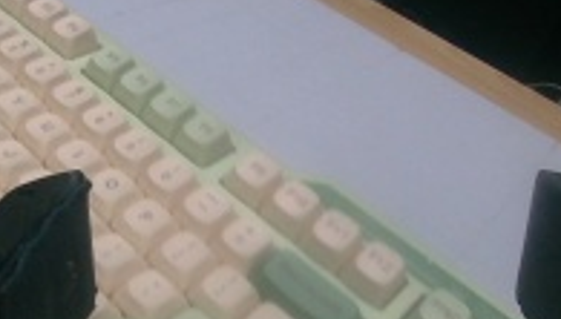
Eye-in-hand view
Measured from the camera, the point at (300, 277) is 20 centimetres away.
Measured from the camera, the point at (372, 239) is 23 centimetres away.
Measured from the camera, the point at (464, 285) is 23 centimetres away.
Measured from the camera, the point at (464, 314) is 20 centimetres away.
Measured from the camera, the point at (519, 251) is 30 centimetres away.
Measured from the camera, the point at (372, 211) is 25 centimetres away.
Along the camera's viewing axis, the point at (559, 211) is 9 centimetres out.
